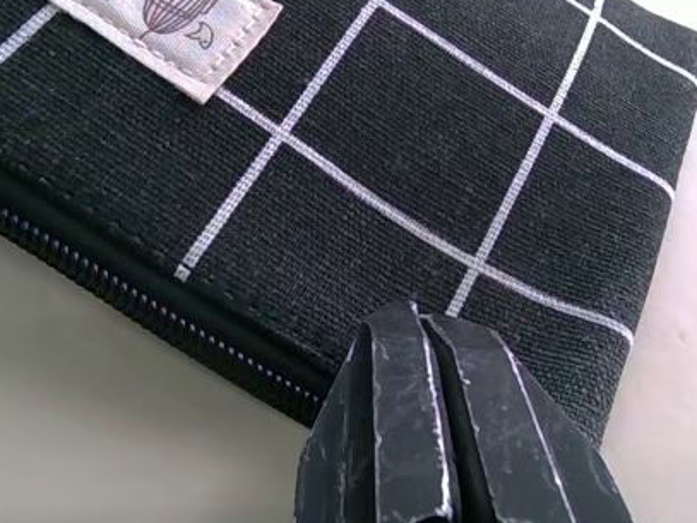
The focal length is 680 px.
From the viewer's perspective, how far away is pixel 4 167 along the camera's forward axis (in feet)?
0.306

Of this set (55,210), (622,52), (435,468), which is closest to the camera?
(435,468)

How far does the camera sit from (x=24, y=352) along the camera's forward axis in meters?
0.100

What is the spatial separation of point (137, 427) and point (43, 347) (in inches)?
0.75

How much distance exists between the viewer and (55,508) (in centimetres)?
9.1

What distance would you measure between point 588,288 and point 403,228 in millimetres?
33

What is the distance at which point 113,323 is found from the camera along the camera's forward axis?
0.346 feet

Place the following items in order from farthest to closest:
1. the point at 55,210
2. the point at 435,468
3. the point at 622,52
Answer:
the point at 622,52
the point at 55,210
the point at 435,468

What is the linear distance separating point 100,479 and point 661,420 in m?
0.091

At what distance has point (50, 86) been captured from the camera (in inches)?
3.94

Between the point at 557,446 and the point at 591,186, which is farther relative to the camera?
the point at 591,186

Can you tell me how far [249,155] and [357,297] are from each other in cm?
2.8

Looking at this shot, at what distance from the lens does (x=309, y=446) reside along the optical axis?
0.221 ft

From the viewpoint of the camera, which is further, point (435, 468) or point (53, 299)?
point (53, 299)

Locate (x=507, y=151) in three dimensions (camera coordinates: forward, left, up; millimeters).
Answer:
(119, -28, 19)

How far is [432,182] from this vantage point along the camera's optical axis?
0.112 meters

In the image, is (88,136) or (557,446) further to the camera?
(88,136)

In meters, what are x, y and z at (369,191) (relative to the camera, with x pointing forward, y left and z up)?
(0.108, -0.003, 0.011)

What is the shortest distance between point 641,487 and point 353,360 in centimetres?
6.1

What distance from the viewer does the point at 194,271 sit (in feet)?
0.306

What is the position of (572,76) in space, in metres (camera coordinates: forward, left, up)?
(0.132, -0.044, 0.037)

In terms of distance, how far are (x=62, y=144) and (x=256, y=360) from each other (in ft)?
0.135

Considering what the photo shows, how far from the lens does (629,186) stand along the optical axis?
12.4 centimetres
